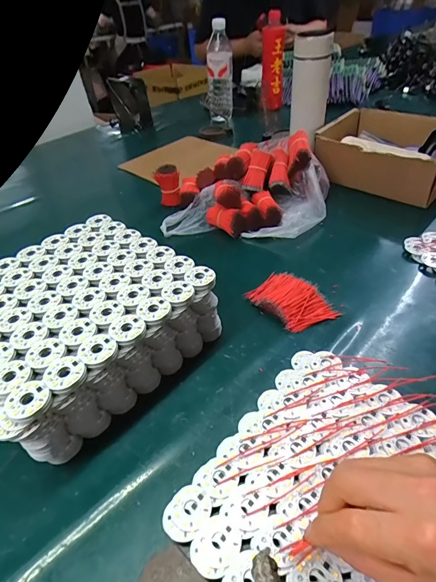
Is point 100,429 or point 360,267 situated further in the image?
point 360,267

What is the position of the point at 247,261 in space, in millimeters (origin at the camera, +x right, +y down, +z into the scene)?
(43, -43, 528)

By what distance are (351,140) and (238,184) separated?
0.237 m

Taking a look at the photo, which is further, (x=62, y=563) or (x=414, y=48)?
(x=414, y=48)

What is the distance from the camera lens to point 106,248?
410 millimetres

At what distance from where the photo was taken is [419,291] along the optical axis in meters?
0.442

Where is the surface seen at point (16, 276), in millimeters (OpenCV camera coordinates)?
(-216, -16, 379)

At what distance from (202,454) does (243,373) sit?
0.093 metres

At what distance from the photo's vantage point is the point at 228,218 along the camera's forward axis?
553 mm

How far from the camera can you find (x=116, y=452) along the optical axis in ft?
1.044

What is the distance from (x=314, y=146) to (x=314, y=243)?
8.02 inches

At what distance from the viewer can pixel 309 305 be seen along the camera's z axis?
42.7cm

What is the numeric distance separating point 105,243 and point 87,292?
87mm

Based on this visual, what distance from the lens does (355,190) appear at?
0.639m

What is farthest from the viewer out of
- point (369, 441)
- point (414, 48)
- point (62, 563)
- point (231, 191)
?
point (414, 48)

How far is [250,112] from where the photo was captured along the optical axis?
0.982 metres

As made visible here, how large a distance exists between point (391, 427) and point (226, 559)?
0.562 feet

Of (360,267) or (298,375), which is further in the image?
(360,267)

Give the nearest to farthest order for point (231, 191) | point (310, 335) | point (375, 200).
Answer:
point (310, 335), point (231, 191), point (375, 200)

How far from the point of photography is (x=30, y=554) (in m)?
0.264

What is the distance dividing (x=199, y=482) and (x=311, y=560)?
9.5 cm

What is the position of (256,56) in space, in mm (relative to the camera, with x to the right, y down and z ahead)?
(140, -858, 1295)

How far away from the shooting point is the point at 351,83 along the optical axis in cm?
99.3
